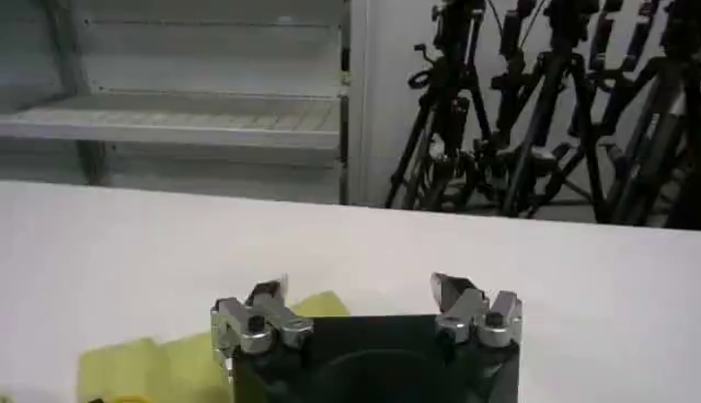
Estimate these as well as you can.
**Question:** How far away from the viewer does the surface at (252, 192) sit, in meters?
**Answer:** 1.294 m.

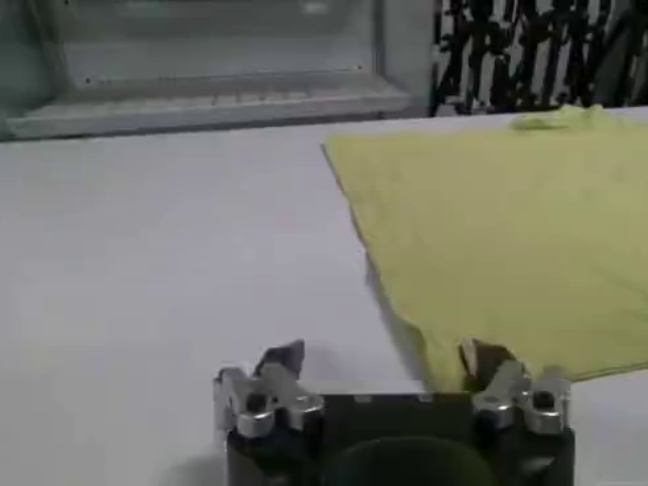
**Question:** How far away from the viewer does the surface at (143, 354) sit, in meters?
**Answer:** 0.246 m.

